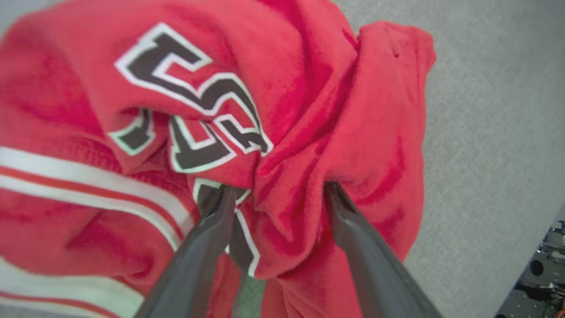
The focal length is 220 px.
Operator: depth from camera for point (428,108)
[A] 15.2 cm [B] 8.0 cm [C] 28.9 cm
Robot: A
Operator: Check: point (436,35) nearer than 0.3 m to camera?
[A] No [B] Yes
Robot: B
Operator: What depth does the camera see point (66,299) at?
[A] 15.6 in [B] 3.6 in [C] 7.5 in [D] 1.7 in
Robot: B
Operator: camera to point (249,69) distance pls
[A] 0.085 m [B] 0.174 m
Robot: A
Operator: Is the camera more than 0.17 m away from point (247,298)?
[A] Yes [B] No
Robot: B
